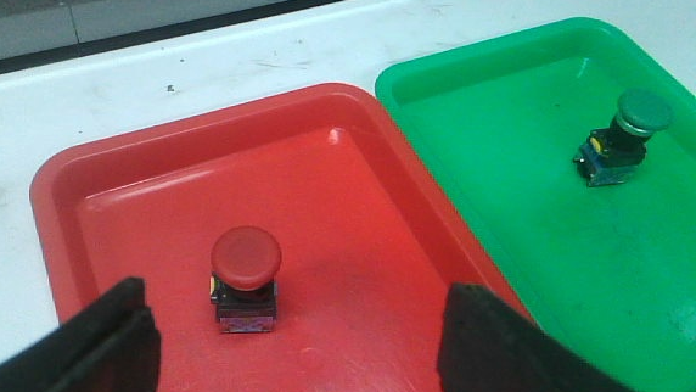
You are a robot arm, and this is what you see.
**Question:** Camera-wise, the red button at pixel column 243, row 276 or the green tray, which is closer?
**Answer:** That's the red button.

**Question:** Report the longest visible dimension of the green button at pixel column 629, row 136. No need to be exact.
**Answer:** That's around 8 cm.

**Question:** What distance separates the green button at pixel column 629, row 136 from the camera? No need to be exact.
**Answer:** I'd say 43 cm.

